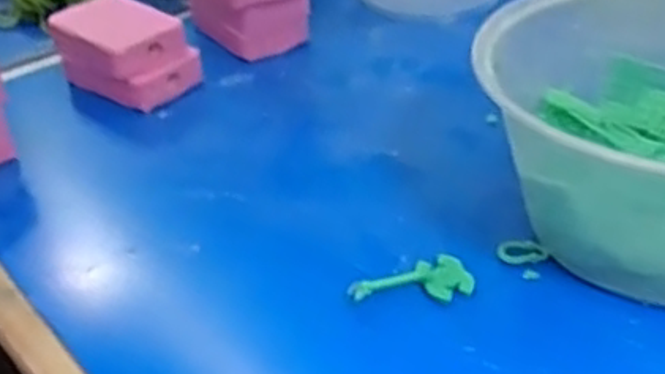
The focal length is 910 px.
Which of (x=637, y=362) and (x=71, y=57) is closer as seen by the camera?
(x=637, y=362)

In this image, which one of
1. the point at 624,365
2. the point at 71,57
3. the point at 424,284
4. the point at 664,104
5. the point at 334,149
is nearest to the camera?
the point at 624,365

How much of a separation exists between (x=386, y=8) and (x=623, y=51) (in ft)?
0.70

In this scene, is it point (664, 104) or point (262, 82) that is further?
point (262, 82)

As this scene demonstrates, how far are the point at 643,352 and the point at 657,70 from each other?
15.6 cm

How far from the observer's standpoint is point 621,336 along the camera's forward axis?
0.33 metres

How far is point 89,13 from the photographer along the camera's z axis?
1.652 feet

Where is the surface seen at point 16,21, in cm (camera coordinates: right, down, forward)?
(-20.7, -10.9, 60.8)

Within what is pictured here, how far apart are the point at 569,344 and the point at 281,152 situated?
0.18 metres

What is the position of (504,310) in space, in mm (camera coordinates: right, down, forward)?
(66, 47, 345)

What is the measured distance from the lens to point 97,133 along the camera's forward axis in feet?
1.56

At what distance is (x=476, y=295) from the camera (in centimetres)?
35.1

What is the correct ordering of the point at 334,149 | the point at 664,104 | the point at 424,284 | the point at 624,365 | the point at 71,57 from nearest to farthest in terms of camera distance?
the point at 624,365, the point at 424,284, the point at 664,104, the point at 334,149, the point at 71,57

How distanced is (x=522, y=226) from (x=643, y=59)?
10.7 centimetres

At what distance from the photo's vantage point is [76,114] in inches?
19.53

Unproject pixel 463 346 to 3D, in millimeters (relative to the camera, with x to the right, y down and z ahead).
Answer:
(48, 58, 330)

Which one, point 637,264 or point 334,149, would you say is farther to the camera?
point 334,149

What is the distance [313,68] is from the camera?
52.6 centimetres

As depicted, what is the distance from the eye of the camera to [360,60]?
0.53 meters

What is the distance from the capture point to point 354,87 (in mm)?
503

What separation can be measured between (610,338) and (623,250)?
3.3cm

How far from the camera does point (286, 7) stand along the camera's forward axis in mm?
522

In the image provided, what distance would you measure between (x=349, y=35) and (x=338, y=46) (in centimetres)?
1.7
